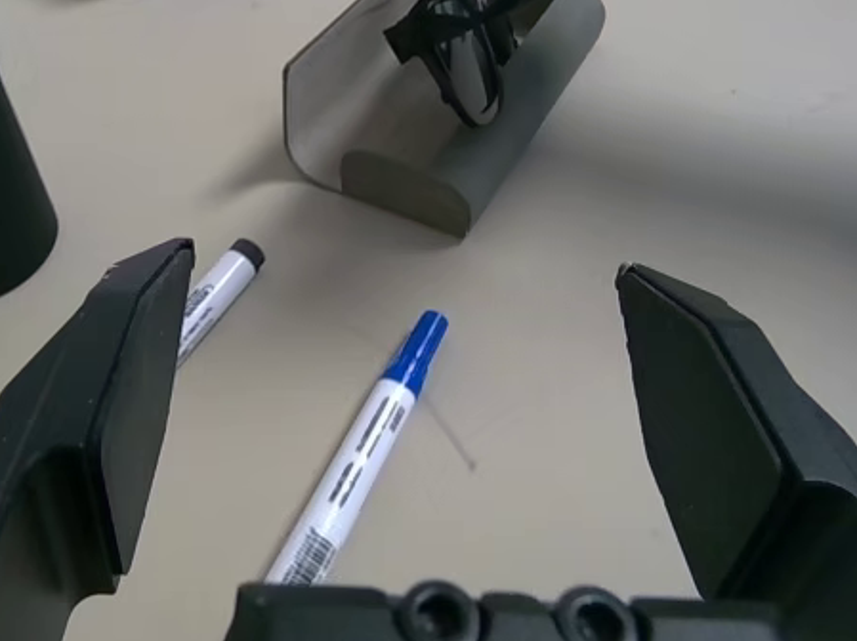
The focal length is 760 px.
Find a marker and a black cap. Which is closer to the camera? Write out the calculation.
Marker: pixel (317, 537), depth ≈ 20.8 cm
Black cap: pixel (247, 247), depth ≈ 28.6 cm
Comparison: 20.8 < 28.6
Closer to the camera: marker
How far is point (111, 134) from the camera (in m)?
0.360
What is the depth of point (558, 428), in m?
0.239
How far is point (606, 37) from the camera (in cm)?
38.5
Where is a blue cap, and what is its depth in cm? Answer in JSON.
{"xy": [411, 361], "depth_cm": 24.7}
